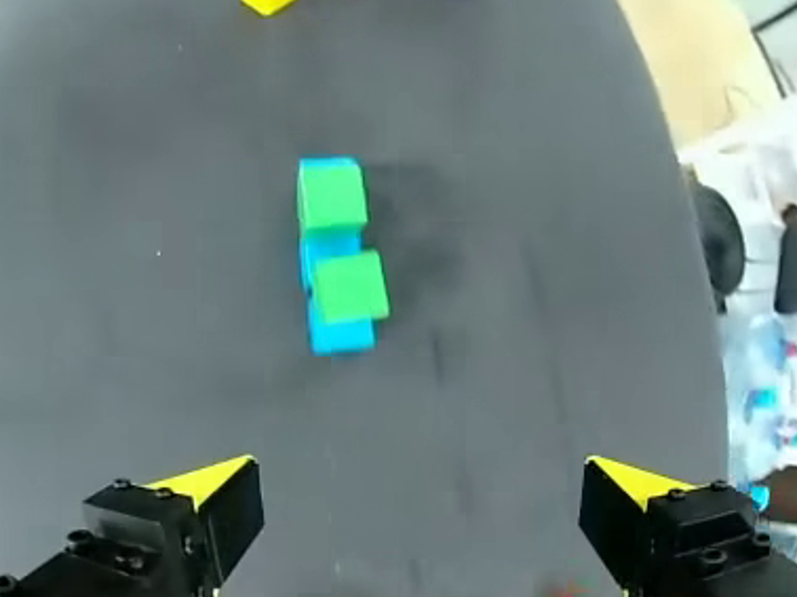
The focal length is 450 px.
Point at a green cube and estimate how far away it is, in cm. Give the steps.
Position in the image: (346, 281)
Edges: (316, 296), (384, 283)
Apparent size = sqrt((384 - 316)**2 + (296 - 283)**2) = 69 px
Real size ~ 3.2 cm
Depth = focal length * real size / apparent size = 450 * 3.2 / 69 = 20.9 cm
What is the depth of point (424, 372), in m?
0.270
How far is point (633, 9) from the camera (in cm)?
159.1
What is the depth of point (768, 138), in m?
1.115
